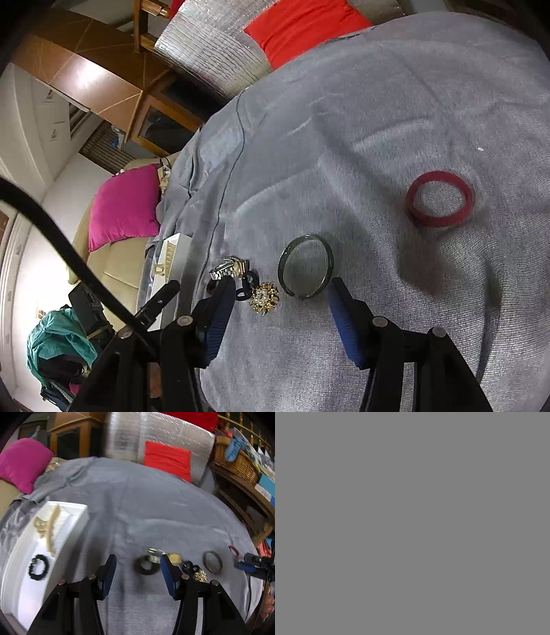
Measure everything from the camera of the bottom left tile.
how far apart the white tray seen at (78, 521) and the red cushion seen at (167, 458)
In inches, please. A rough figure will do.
32
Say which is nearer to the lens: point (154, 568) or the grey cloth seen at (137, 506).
point (154, 568)
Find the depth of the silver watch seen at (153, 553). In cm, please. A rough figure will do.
19
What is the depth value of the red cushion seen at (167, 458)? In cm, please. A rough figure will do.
67
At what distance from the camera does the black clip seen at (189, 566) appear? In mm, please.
181
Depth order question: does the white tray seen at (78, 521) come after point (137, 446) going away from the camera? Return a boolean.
False
